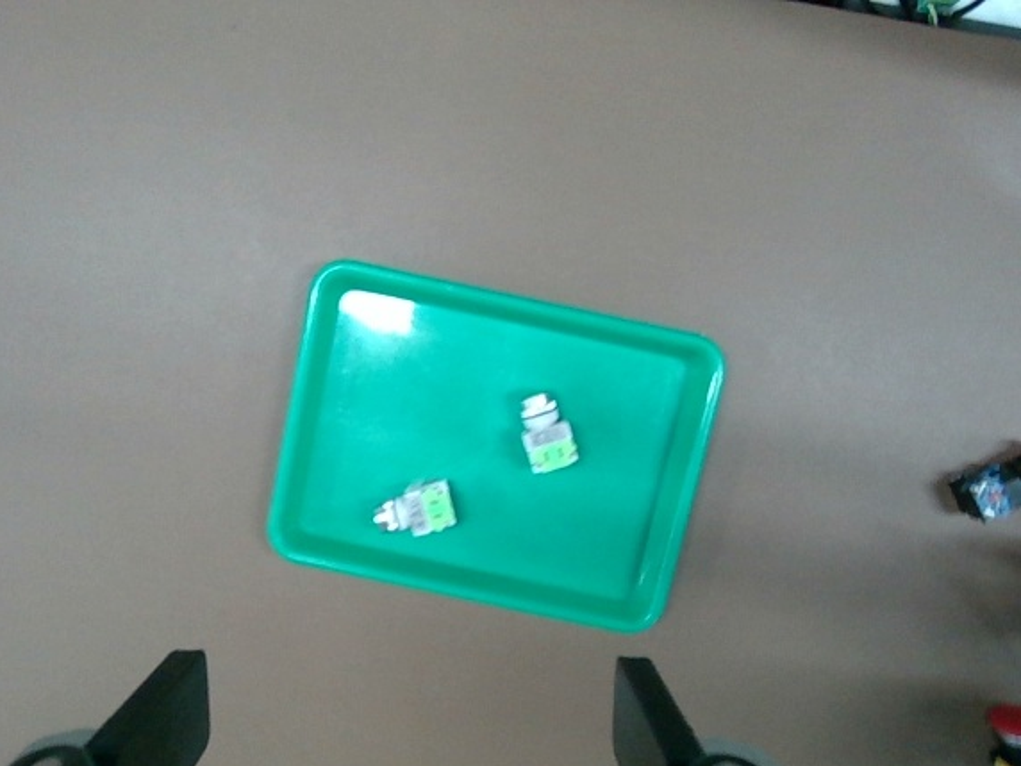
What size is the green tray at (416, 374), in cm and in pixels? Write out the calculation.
Physical span ≈ 33.9 cm
Opposite edges: (290, 405), (693, 490)
Span in the image = √((693 − 290)² + (490 − 405)²) = 412 px
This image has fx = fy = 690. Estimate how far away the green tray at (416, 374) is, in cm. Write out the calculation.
Depth = focal length × physical span / span in the image = 690 × 33.9 / 412 = 56.8 cm
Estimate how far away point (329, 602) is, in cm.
61.0
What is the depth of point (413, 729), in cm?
62.3
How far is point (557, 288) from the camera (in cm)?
57.0
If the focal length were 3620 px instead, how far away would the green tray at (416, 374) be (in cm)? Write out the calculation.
Depth = focal length × physical span / span in the image = 3620 × 33.9 / 412 = 297.9 cm
